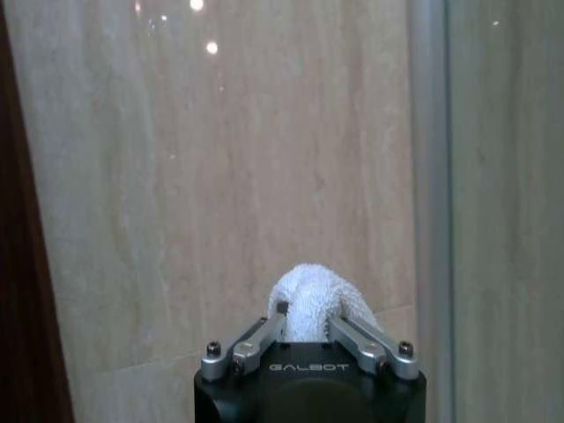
### The spot at (236, 197) is further than the towel at (310, 304) by how much?
around 20.8 centimetres

### What distance separates the spot at (285, 294) from the camera?
around 18.7 centimetres

### Can you tell how far the spot at (61, 401) is from the camera?
around 35.5 centimetres

### i need the depth for the spot at (369, 26)
around 38.5 centimetres

